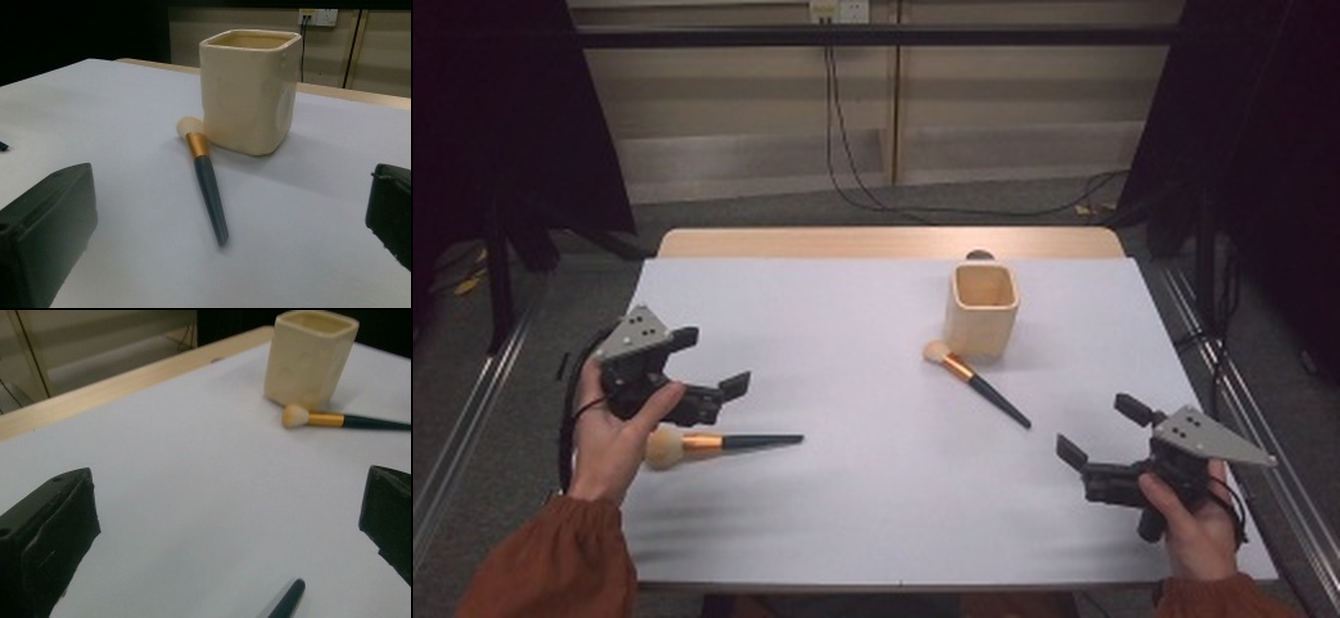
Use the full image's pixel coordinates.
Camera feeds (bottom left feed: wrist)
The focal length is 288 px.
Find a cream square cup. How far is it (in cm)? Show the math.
Pixel: (308, 357)
Edges: (270, 349), (342, 367)
Size in pixels = sqrt((342 - 270)^2 + (367 - 349)^2) = 74 px
True size: about 9.3 cm
Distance = focal length * true size / size in pixels = 288 * 9.3 / 74 = 36.2 cm
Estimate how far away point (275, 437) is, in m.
0.354
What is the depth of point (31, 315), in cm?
120.6
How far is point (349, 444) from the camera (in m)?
0.347
